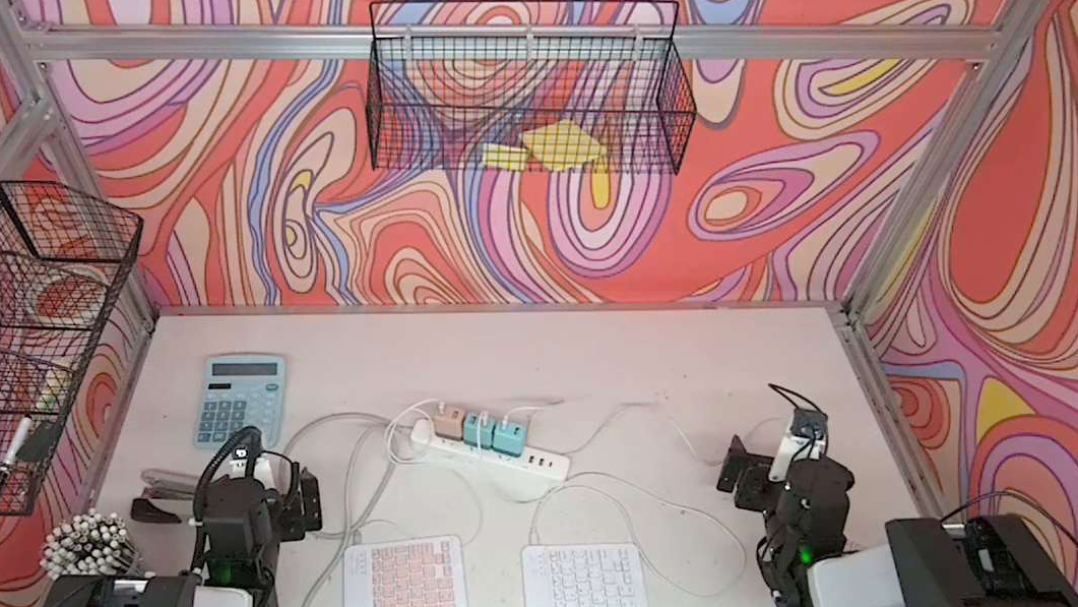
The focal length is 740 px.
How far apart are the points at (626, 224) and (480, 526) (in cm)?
52.1
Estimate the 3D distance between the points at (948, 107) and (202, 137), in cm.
101.1
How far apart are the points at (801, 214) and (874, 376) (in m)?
0.289
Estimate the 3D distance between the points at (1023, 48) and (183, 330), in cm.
123.8
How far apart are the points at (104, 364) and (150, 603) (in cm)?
77.0
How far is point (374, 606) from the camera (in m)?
0.908
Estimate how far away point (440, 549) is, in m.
0.955
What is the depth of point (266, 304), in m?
1.255
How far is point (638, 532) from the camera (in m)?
0.981
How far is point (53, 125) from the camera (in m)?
0.963
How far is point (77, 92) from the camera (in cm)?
97.3
